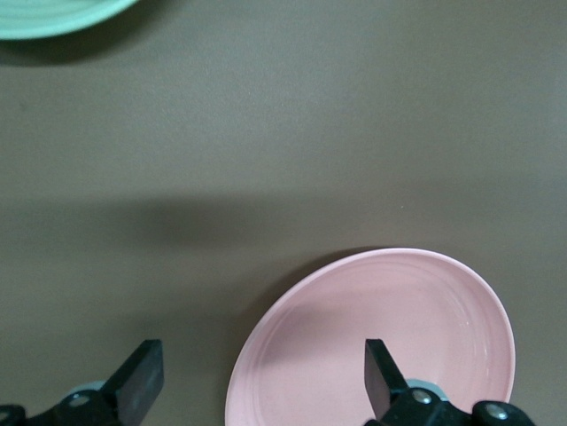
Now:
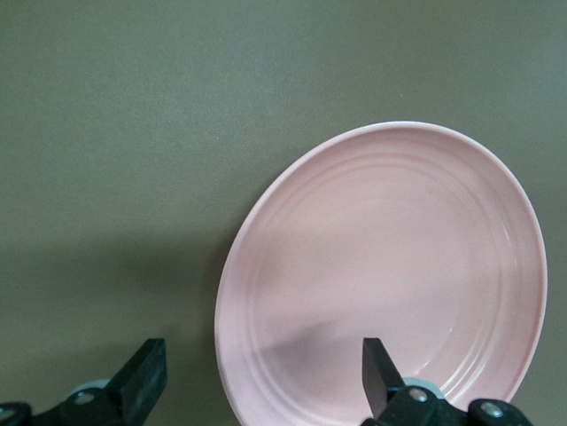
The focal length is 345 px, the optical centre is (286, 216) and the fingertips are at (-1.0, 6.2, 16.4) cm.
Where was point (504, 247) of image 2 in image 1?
[481, 337]
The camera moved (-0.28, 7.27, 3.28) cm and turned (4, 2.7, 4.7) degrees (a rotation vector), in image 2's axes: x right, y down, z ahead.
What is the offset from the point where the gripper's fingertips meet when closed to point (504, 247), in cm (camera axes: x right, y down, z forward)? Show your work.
In image 1: (481, 337)
Lens distortion: small
Without the rotation = (481, 337) rotated by (-4, -2.7, -4.7) degrees = (475, 345)
Disparity in y = 345 − 247 = 98 px
Pixels from centre = 345 − 216 = 129 px
Depth = (focal length × move down − pixels from centre × move ahead) / disparity = (345 × 7.27 − 129 × 3.28) / 98 = (2508.15 − 423.12) / 98 = 2085.03 / 98 = 21.3 cm
Right of the camera ≈ 13.7 cm
Down from the camera ≈ 1.9 cm
From the fingertips = (right, down, depth) − fingertips = (13.7, 1.9, 21.3) − (-1.0, 6.2, 16.4) = (14.7, -4.3, 4.9) cm
Between the fingers? no
